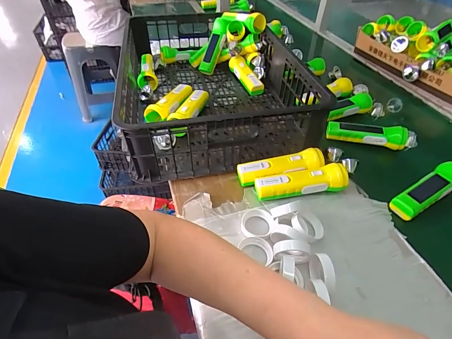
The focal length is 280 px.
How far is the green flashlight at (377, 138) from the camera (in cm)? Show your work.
Edge pixels: (325, 133), (416, 139)
Real size ≈ 19.9 cm
Size in the image = √((416 − 325)² + (139 − 133)²) = 91 px
Depth = focal length × real size ÷ size in the image = 280 × 19.9 ÷ 91 = 61.2 cm
